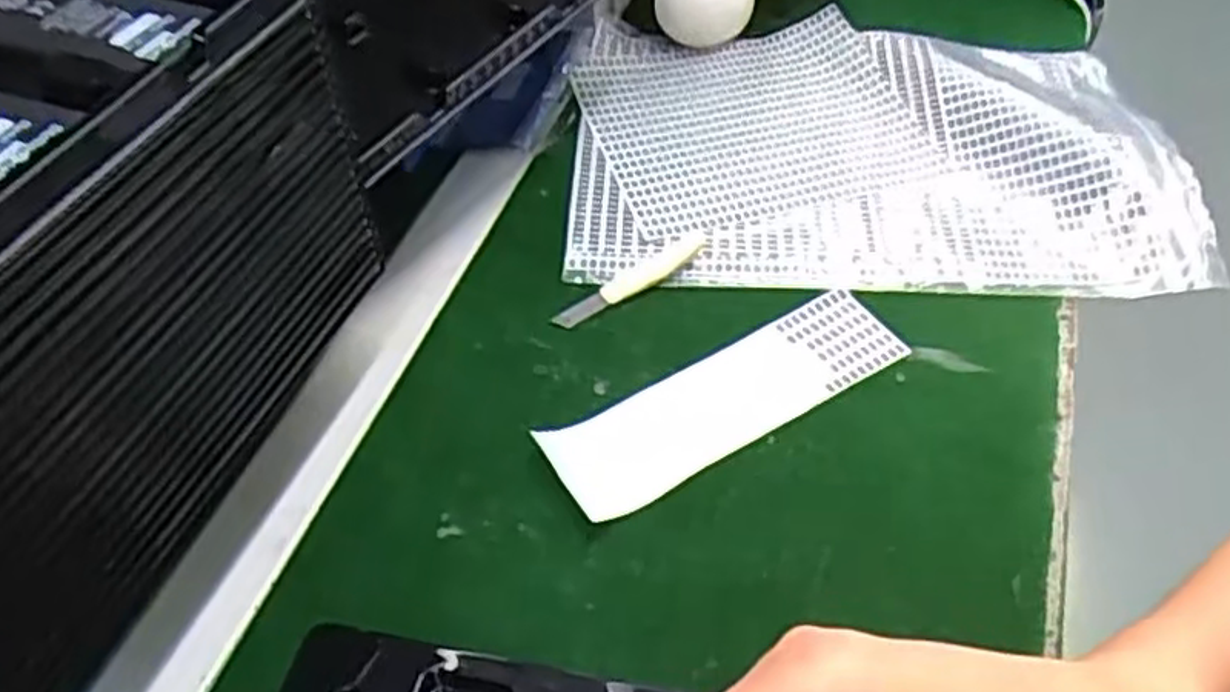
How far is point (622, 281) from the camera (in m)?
0.498
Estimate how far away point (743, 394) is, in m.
0.460
